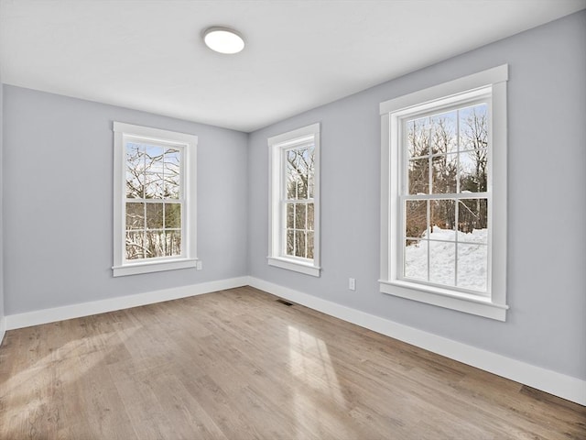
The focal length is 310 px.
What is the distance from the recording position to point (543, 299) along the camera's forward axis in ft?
7.17

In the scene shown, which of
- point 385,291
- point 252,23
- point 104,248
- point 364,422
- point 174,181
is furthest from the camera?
point 174,181

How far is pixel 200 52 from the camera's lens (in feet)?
8.54

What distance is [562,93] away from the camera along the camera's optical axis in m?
2.10

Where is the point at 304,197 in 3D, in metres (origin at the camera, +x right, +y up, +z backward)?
(0.16, 0.31, -4.38)

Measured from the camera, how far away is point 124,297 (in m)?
3.99

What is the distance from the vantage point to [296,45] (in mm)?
2486

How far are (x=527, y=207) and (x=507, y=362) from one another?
1.16 metres

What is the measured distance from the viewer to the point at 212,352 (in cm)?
278

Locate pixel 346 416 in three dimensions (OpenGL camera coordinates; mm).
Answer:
(327, -1200, -1906)

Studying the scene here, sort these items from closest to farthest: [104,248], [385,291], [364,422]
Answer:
[364,422]
[385,291]
[104,248]

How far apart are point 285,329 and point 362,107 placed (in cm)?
252

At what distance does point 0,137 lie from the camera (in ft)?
10.1

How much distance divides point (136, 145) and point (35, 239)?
63.6 inches

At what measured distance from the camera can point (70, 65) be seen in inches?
111

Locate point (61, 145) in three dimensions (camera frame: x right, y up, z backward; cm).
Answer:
(-262, 85, -354)

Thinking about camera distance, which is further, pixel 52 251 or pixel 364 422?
pixel 52 251

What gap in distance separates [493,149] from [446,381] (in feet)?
5.82

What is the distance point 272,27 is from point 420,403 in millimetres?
2773

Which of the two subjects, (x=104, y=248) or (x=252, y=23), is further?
(x=104, y=248)

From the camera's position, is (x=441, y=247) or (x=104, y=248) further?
(x=104, y=248)

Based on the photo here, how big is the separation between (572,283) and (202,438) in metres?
2.50

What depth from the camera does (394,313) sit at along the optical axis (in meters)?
3.10
